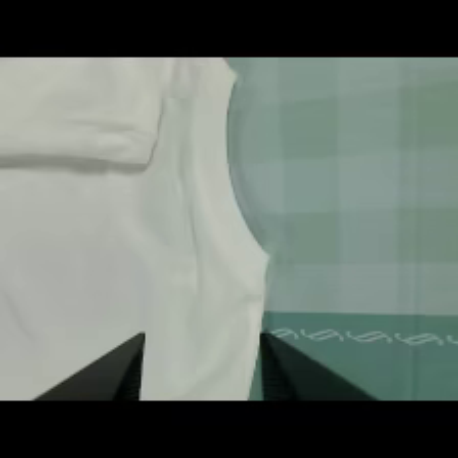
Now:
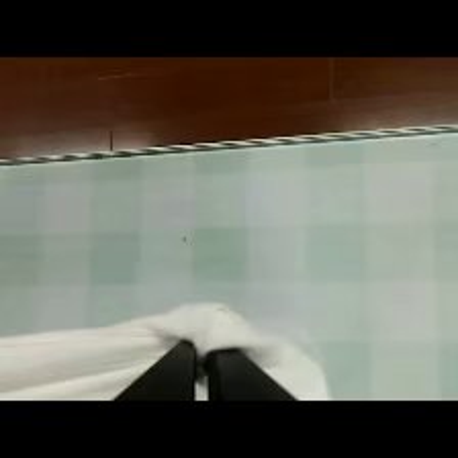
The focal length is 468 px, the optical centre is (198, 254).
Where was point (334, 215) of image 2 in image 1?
out of view
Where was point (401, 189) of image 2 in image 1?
out of view
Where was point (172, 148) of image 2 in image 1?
out of view
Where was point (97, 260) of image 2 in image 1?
out of view
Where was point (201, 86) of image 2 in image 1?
out of view
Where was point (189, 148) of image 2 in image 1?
out of view
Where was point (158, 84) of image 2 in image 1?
out of view
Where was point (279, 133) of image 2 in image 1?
out of view
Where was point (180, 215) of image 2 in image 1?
out of view
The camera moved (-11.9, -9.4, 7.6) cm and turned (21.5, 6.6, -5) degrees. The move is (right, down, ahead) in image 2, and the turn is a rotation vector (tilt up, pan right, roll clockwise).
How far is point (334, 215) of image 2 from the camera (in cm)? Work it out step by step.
In image 1: out of view, so can't triangulate
Estimated depth: about 33.1 cm
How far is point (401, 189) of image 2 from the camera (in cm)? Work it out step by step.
In image 1: out of view, so can't triangulate
Estimated depth: about 32.3 cm
